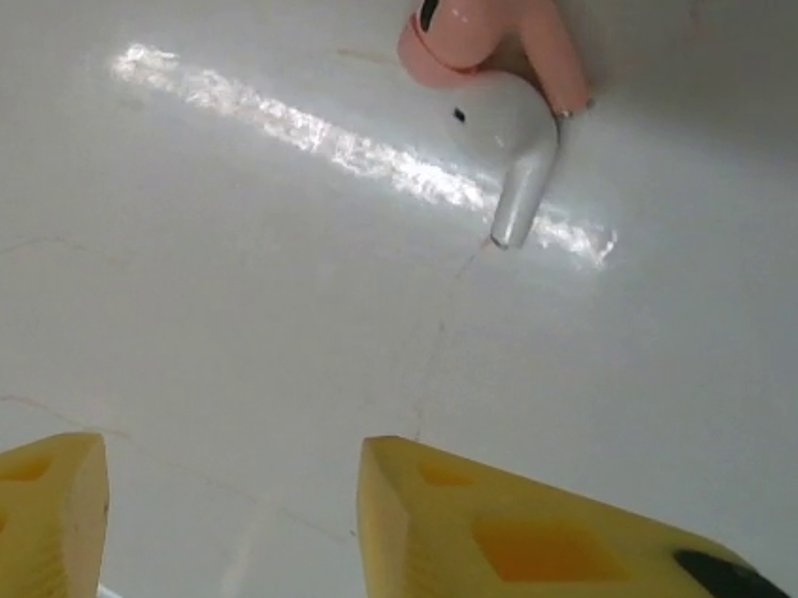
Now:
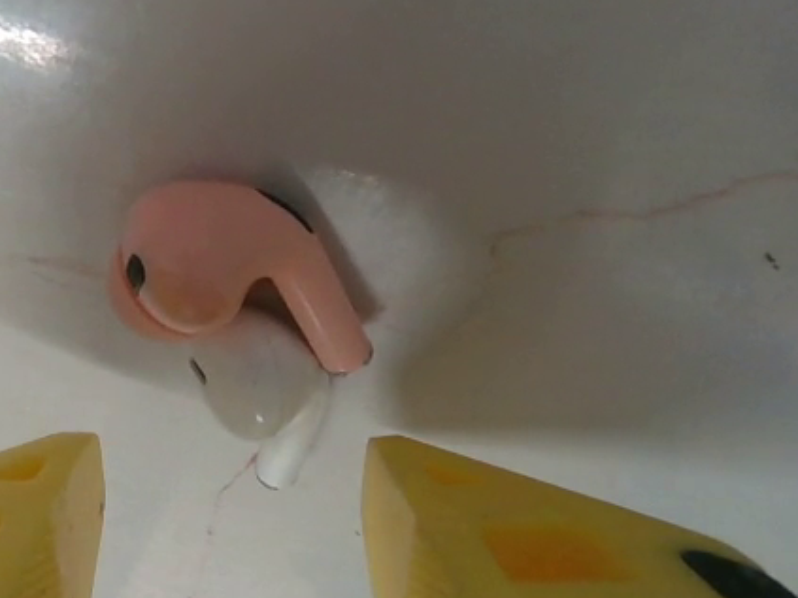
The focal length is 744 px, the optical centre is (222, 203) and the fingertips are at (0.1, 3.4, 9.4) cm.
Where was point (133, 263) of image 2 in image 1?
out of view
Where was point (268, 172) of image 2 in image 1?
out of view
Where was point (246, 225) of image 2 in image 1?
out of view
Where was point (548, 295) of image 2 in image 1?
[737, 49]
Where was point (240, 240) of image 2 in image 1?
out of view
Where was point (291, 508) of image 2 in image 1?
[519, 275]
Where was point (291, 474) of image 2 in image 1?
[525, 222]
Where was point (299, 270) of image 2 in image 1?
[540, 26]
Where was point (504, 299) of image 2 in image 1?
[701, 54]
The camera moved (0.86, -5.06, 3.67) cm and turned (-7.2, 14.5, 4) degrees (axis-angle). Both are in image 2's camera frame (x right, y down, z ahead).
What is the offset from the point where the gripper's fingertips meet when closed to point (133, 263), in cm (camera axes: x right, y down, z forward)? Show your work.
Match in image 1: out of view, so can't triangulate
Depth by eye ≈ 7.4 cm
Right of the camera = (x - centre x) · depth / focal length = (133 - 222) · 7.4 / 744 = -0.9 cm
Down from the camera = (y - centre y) · depth / focal length = (263 - 203) · 7.4 / 744 = 0.6 cm
Offset = (right, down, depth) - fingertips = (-0.9, 0.6, 7.4) - (0.1, 3.4, 9.4) = (-1.0, -2.8, -2.0) cm
Between the fingers? no
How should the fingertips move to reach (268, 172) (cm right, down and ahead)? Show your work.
Match in image 1: out of view, so can't triangulate
Depth by eye ≈ 7.8 cm
Right of the camera = (x - centre x) · depth / focal length = (268 - 222) · 7.8 / 744 = 0.5 cm
Down from the camera = (y - centre y) · depth / focal length = (172 - 203) · 7.8 / 744 = -0.3 cm
Offset = (right, down, depth) - fingertips = (0.5, -0.3, 7.8) - (0.1, 3.4, 9.4) = (0.4, -3.7, -1.6) cm
Between the fingers? no
